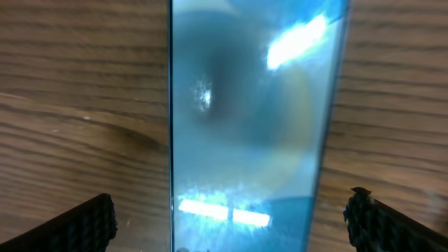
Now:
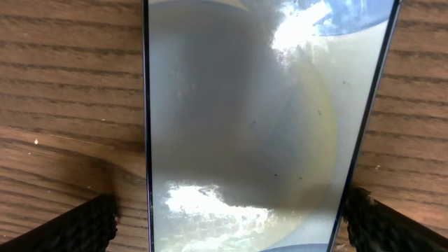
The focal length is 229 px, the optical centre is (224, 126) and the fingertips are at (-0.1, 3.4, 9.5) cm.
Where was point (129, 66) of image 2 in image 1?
[157, 59]
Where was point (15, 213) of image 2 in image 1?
[67, 176]
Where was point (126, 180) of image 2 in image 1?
[152, 148]
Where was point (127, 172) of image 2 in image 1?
[152, 141]
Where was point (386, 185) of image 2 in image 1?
[357, 150]
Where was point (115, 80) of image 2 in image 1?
[146, 70]
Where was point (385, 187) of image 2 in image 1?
[357, 152]
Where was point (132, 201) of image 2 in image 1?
[156, 166]
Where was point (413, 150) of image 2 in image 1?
[375, 120]
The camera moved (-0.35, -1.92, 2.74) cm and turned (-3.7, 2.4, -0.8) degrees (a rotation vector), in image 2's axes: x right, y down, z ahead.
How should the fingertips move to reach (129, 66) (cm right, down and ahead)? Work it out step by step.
Match in image 1: (157, 59)
Lens distortion: small
Corrected for the turn = (157, 59) rotated by (3.7, -2.4, 0.8) degrees = (146, 41)
Shift in y = 41 - 66 = -25 px
Pixels from centre = 41 - 126 = -85 px
Depth = (focal length * move down - pixels from centre * move ahead) / shift = (229 * (-1.92) - (-85) * 2.74) / (-25) = (-439.68 - (-232.9)) / (-25) = -206.78 / (-25) = 8.3 cm
Right of the camera = (x - centre x) * depth / focal length = (129 - 224) * 8.3 / 229 = -3.4 cm
Down from the camera = (y - centre y) * depth / focal length = (66 - 126) * 8.3 / 229 = -2.2 cm
From the fingertips = (right, down, depth) - fingertips = (-3.4, -2.2, 8.3) - (-0.1, 3.4, 9.5) = (-3.3, -5.6, -1.2) cm
Between the fingers? no
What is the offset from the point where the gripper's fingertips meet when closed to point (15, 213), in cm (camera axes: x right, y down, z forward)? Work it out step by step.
Match in image 1: (67, 176)
Lens distortion: small
Corrected for the turn = (67, 176) rotated by (3.7, -2.4, 0.8) degrees = (54, 160)
Shift in y = 160 - 213 = -53 px
Pixels from centre = 160 - 126 = 34 px
Depth = (focal length * move down - pixels from centre * move ahead) / shift = (229 * (-1.92) - 34 * 2.74) / (-53) = (-439.68 - 93.16) / (-53) = -532.84 / (-53) = 10.1 cm
Right of the camera: about -9.4 cm
Down from the camera: about 3.9 cm
From the fingertips = (right, down, depth) - fingertips = (-9.4, 3.9, 10.1) - (-0.1, 3.4, 9.5) = (-9.3, 0.5, 0.6) cm
Between the fingers? no
